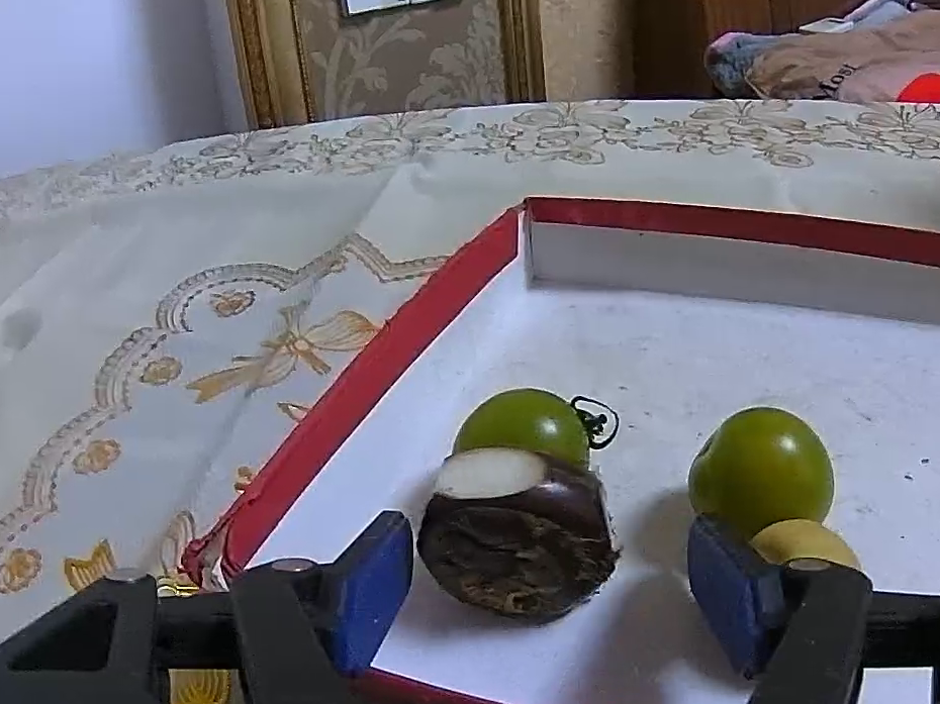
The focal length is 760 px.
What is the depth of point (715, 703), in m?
0.142
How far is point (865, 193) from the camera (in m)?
0.368
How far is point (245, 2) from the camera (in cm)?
69.0
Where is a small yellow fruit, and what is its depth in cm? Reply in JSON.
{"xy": [797, 538], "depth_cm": 13.4}
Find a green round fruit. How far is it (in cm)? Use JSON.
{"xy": [763, 470], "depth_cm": 15.7}
